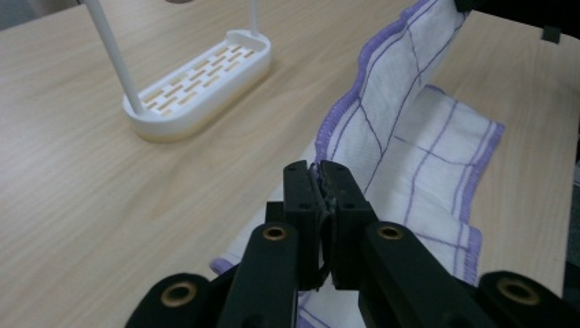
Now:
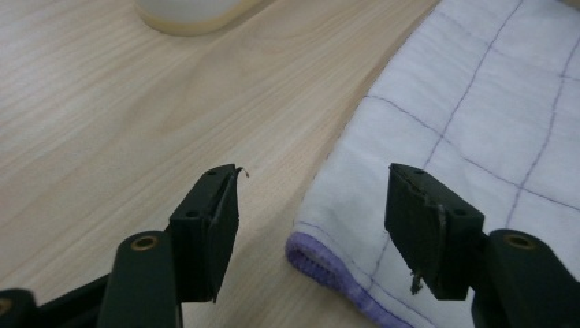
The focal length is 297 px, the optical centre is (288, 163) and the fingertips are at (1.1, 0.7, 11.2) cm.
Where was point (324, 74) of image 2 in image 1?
[270, 161]
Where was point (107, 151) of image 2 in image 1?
[112, 236]
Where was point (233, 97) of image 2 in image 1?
[203, 186]
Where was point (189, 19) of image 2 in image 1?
[170, 132]
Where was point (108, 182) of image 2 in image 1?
[114, 259]
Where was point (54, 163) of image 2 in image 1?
[74, 249]
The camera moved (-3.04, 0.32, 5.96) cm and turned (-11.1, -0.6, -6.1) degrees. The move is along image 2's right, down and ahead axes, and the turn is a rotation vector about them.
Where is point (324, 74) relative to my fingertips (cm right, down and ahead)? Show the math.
In image 1: (270, 161)
Lens distortion: small
With the camera's turn undone = (270, 161) rotated by (11.1, 0.6, 6.1) degrees = (276, 101)
Shift in x = 276 - 324 = -48 px
Pixels from centre = 276 - 288 = -12 px
Depth = (focal length · move right - pixels from centre · move ahead) / shift = (297 · (-3.04) - (-12) · 5.96) / (-48) = (-902.88 - (-71.52)) / (-48) = -831.36 / (-48) = 17.3 cm
Right of the camera = (x - centre x) · depth / focal length = (324 - 288) · 17.3 / 297 = 2.1 cm
Down from the camera = (y - centre y) · depth / focal length = (74 - 163) · 17.3 / 297 = -5.2 cm
Offset = (right, down, depth) - fingertips = (2.1, -5.2, 17.3) - (1.1, 0.7, 11.2) = (1.0, -5.9, 6.1) cm
Between the fingers? no
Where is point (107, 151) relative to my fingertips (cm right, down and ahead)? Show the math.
In image 1: (112, 236)
Lens distortion: small
With the camera's turn undone = (112, 236) rotated by (11.1, 0.6, 6.1) degrees = (116, 159)
Shift in x = 116 - 107 = 9 px, too small to triangulate
Depth by eye ≈ 13.8 cm
Right of the camera = (x - centre x) · depth / focal length = (107 - 288) · 13.8 / 297 = -8.4 cm
Down from the camera = (y - centre y) · depth / focal length = (151 - 163) · 13.8 / 297 = -0.6 cm
Offset = (right, down, depth) - fingertips = (-8.4, -0.6, 13.8) - (1.1, 0.7, 11.2) = (-9.5, -1.3, 2.6) cm
Between the fingers? no
